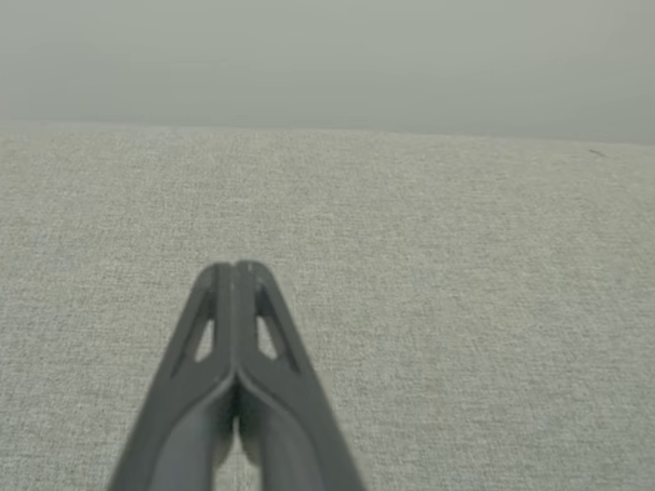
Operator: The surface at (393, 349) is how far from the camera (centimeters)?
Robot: 28.2cm
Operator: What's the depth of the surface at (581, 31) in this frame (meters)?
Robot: 0.667m
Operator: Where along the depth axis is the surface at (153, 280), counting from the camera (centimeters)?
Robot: 29.6cm
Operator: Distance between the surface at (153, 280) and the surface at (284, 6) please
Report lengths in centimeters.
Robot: 43.4cm
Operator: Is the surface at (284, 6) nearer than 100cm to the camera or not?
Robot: Yes
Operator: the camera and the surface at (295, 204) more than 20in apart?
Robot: No
